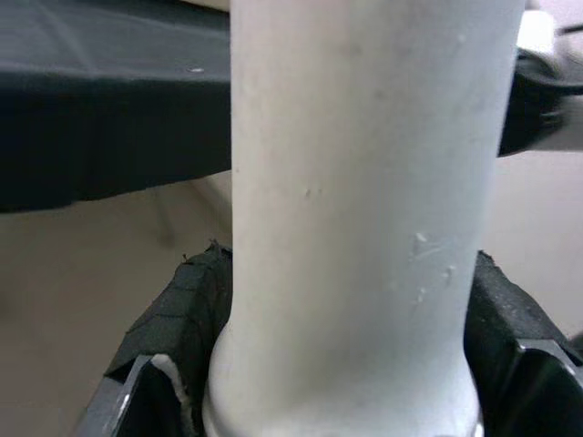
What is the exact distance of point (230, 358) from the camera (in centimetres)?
6.5

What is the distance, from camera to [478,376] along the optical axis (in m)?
0.067

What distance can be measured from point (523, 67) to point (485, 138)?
183 millimetres

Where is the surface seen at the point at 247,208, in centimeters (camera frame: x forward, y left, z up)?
(6.0, 0.8, 0.2)

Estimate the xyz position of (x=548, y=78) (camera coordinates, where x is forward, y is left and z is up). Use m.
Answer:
(0.199, -0.137, 0.077)

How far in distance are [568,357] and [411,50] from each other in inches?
2.08

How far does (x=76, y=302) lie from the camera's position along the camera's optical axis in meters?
0.846

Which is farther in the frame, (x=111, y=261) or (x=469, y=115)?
(x=111, y=261)

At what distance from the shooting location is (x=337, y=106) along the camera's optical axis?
0.189 ft

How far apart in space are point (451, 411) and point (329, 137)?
4.9cm

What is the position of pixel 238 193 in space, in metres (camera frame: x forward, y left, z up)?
(0.062, 0.010, 0.004)

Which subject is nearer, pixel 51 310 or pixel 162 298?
pixel 162 298

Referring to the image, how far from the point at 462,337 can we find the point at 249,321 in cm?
3.9

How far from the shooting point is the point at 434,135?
59mm

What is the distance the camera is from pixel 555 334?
0.060m

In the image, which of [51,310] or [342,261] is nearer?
[342,261]

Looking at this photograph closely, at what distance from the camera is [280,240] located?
0.057 meters

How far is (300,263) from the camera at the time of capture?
5.6cm

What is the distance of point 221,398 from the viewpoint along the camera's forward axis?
0.064 m
